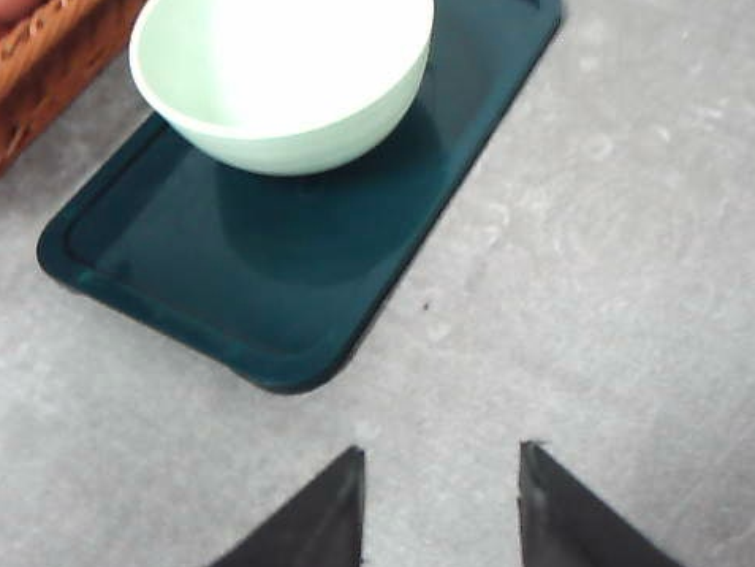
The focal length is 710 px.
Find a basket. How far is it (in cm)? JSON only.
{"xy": [48, 56], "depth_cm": 34.8}
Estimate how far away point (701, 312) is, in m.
0.297
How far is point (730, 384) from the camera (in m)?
0.281
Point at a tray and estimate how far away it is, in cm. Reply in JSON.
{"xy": [265, 273], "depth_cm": 32.0}
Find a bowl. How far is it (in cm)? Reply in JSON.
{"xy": [279, 51], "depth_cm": 36.4}
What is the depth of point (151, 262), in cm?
32.8
